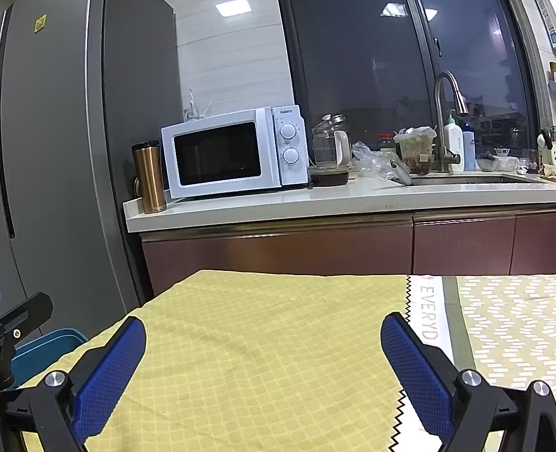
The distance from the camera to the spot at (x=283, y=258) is 71 centimeters.
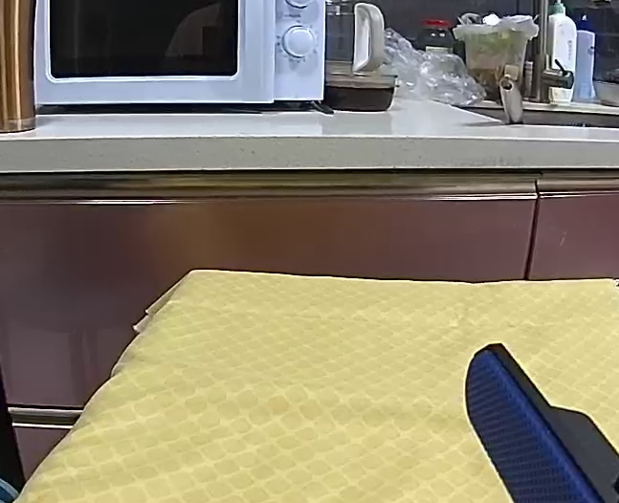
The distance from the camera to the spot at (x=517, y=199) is 76 centimeters.
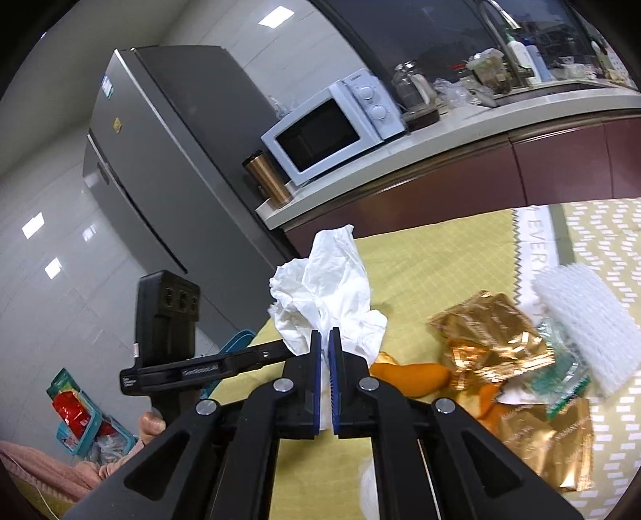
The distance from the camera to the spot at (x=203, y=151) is 65 centimeters.
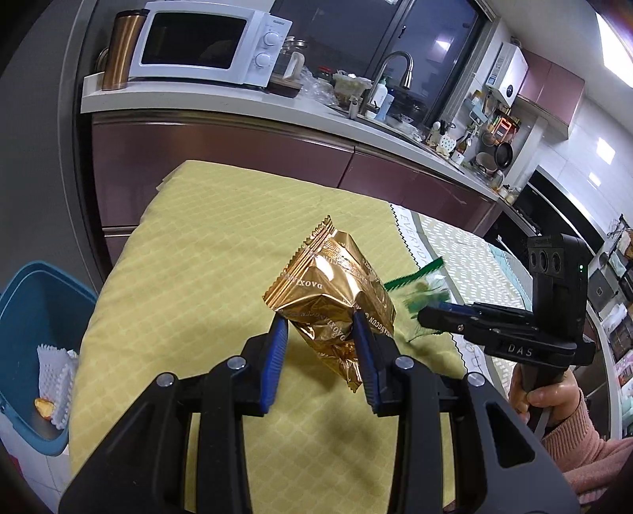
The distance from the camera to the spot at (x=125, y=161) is 41 centimeters.
